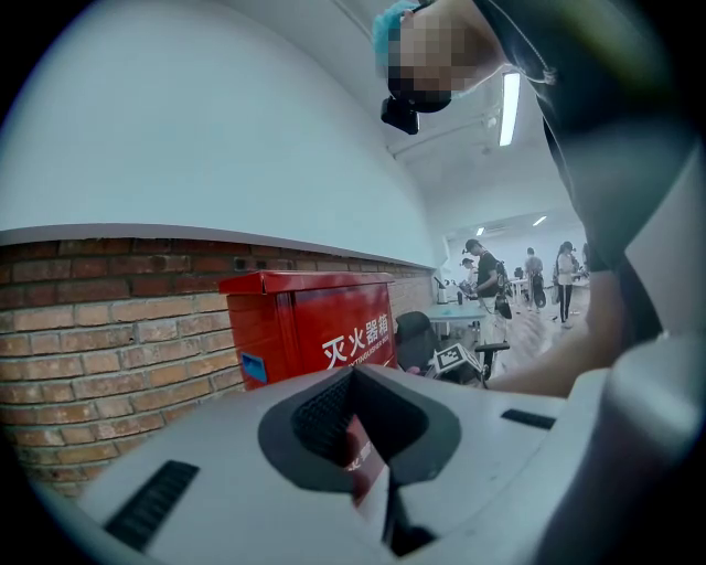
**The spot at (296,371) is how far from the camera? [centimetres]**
17.6 cm

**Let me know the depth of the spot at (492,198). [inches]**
81.2 in

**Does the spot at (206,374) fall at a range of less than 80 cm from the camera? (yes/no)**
yes

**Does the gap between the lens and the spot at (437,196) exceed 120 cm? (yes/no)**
yes

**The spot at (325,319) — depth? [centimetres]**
22.5 cm

